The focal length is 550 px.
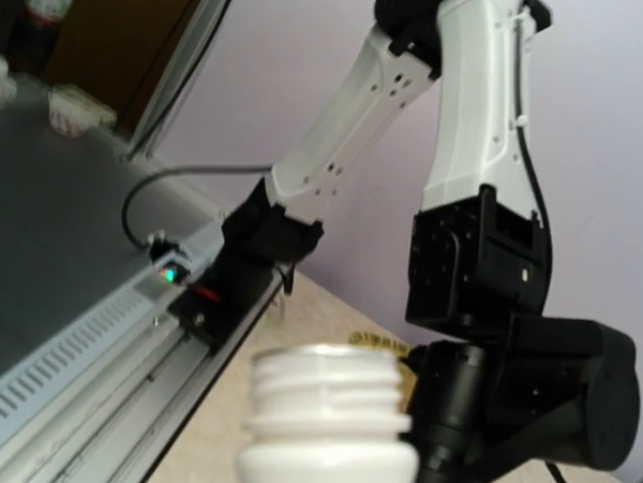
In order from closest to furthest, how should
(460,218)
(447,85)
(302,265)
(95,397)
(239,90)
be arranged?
1. (460,218)
2. (447,85)
3. (95,397)
4. (239,90)
5. (302,265)

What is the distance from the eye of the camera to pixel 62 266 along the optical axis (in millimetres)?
507

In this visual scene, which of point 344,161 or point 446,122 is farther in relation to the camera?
point 344,161

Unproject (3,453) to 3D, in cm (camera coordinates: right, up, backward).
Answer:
(-21.0, -14.0, -31.7)

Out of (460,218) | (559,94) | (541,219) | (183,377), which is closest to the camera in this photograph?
(460,218)

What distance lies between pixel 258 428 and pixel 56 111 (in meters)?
0.762

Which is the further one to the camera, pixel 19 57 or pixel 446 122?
pixel 19 57

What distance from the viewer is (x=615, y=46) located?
2.199 ft

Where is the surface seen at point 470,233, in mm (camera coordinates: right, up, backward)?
(83, 4, -298)

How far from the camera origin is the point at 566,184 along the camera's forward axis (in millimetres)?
739

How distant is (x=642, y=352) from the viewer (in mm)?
790

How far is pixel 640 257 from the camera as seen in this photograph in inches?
29.42

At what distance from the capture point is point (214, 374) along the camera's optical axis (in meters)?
0.512

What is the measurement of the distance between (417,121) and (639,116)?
1.033 ft

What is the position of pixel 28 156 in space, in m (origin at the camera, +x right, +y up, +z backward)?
(-0.369, 0.108, -0.633)

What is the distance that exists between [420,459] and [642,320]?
2.210 ft

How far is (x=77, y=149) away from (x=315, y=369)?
2.439 feet

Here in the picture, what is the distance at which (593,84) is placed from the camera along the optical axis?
2.268 ft

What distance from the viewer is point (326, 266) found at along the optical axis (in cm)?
85.3

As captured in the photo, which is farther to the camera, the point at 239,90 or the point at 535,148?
the point at 239,90

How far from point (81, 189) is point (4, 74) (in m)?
0.262

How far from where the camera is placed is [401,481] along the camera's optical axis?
8.0cm

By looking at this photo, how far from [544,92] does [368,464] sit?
29.08 inches
